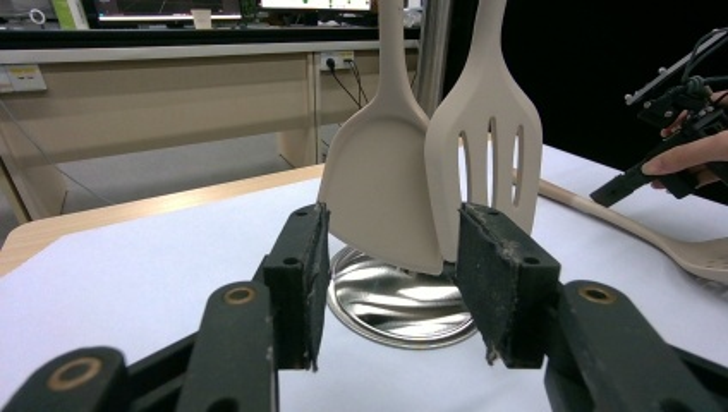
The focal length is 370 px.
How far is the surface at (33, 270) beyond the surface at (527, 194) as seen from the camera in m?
0.108 m.
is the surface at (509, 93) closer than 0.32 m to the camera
Yes.
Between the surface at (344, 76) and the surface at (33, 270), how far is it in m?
1.370 m.
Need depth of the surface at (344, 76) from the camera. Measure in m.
1.540 m.
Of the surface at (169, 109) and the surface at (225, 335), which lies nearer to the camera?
The surface at (225, 335).
